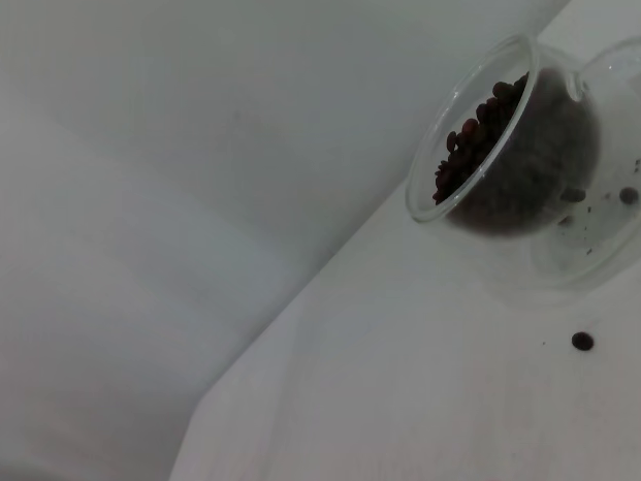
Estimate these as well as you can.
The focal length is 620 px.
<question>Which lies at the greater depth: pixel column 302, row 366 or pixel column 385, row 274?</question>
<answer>pixel column 302, row 366</answer>
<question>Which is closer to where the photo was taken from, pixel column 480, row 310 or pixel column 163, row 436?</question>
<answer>pixel column 480, row 310</answer>
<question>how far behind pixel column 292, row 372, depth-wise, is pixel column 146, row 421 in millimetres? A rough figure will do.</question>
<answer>361 mm</answer>
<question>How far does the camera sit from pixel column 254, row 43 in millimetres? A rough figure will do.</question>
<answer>507 mm</answer>
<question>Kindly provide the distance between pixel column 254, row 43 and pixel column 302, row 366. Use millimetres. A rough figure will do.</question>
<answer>294 mm</answer>
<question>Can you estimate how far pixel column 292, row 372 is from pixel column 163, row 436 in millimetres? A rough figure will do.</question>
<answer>485 mm</answer>
